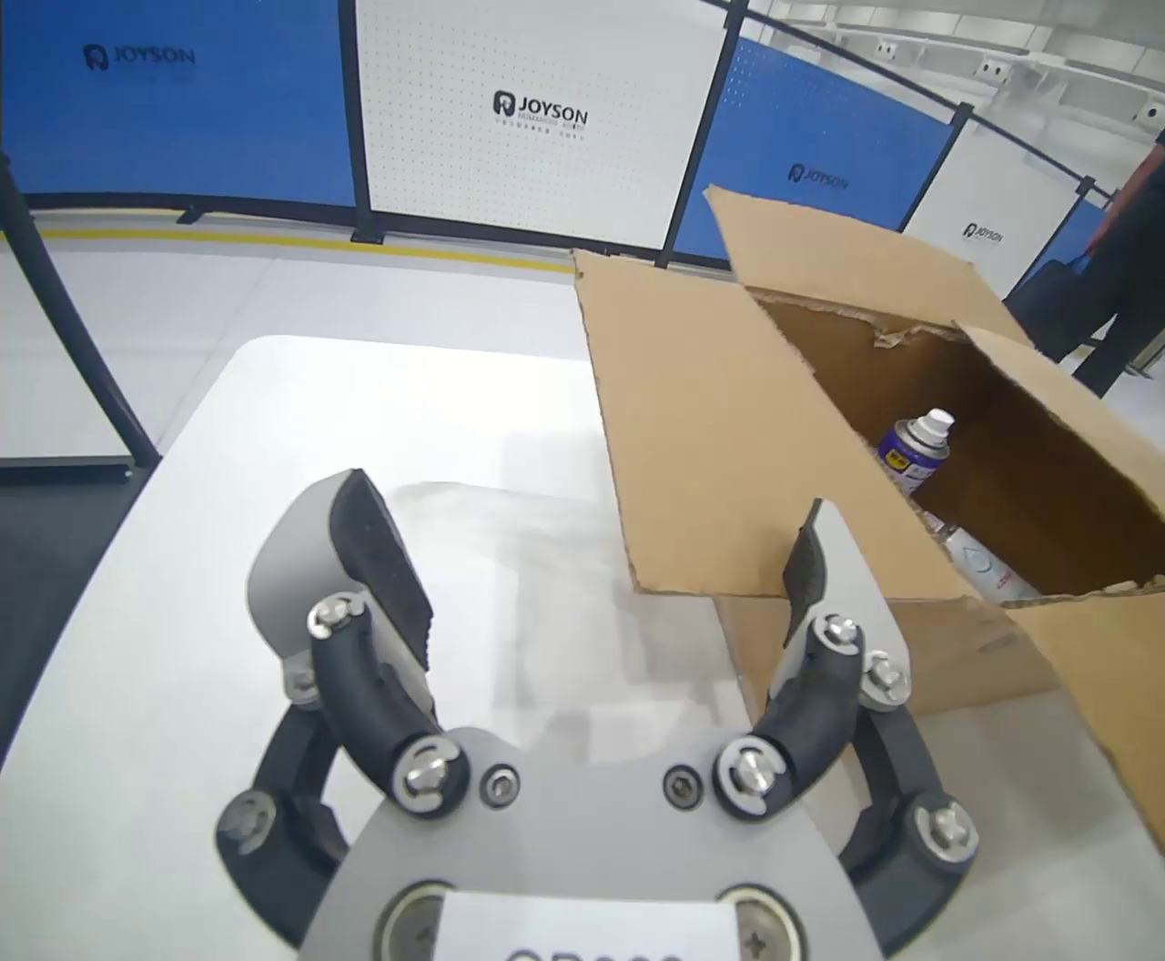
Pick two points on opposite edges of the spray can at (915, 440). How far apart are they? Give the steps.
Real size ≈ 4.4 cm
Opposite edges: (897, 422), (940, 465)
Apparent size = √((940 − 897)² + (465 − 422)²) = 61 px
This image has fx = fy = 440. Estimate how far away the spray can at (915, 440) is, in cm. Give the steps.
Distance from the camera = focal length × real size / apparent size = 440 × 4.4 / 61 = 31.7 cm
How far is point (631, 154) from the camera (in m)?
2.03
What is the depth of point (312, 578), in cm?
8.4
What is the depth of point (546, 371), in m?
0.46
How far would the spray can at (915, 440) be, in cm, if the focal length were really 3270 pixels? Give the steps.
Distance from the camera = focal length × real size / apparent size = 3270 × 4.4 / 61 = 235.9 cm
